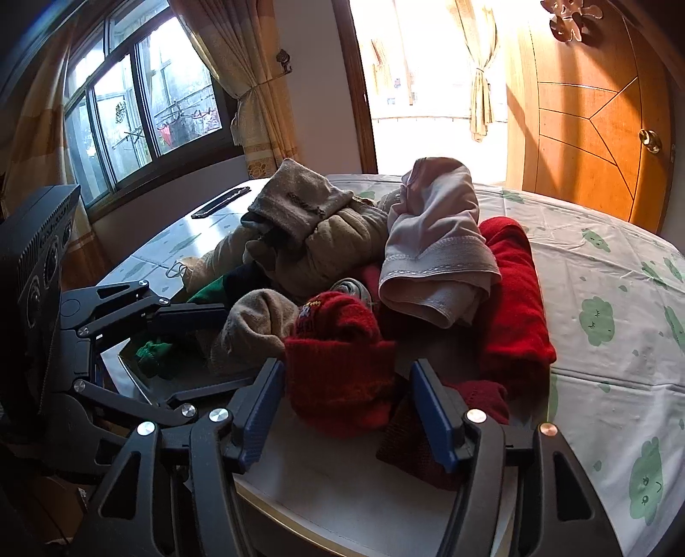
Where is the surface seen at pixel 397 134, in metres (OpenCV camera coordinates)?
(0.492, -1.495, 2.090)

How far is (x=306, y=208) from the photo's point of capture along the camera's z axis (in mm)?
208

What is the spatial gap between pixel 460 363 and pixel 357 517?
11.2cm

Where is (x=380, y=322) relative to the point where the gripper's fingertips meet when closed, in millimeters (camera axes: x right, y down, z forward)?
(21, -20, 31)

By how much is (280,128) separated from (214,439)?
1.12 m

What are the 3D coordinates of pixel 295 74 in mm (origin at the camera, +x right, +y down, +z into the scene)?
(-205, -911, 788)

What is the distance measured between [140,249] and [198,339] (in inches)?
19.40

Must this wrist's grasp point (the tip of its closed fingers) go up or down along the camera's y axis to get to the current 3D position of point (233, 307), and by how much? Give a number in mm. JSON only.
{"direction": "up", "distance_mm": 29}

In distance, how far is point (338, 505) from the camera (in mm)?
100

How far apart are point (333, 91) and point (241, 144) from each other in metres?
0.44

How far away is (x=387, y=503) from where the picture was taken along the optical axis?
98 mm

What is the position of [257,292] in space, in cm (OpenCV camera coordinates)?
(-5.1, -0.2, 14.7)

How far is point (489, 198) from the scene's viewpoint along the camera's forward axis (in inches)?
14.41

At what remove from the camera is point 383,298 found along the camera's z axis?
0.15 m

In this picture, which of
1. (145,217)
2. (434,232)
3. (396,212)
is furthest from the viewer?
(145,217)

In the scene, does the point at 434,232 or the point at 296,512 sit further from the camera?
the point at 434,232

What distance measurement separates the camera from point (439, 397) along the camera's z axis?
8.2 centimetres

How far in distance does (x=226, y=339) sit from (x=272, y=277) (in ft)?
0.28

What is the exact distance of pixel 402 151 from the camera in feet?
7.19

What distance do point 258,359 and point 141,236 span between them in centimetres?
173.5

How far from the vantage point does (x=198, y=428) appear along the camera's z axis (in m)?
0.07

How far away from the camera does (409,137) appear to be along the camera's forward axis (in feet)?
6.89

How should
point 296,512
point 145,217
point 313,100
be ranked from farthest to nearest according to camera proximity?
point 145,217, point 313,100, point 296,512

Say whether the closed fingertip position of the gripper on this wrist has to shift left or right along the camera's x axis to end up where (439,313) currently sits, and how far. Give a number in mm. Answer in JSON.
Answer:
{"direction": "right", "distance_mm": 51}

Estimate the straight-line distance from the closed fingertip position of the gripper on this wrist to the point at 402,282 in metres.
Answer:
0.06

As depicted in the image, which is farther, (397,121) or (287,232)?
(397,121)

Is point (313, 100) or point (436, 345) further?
point (313, 100)
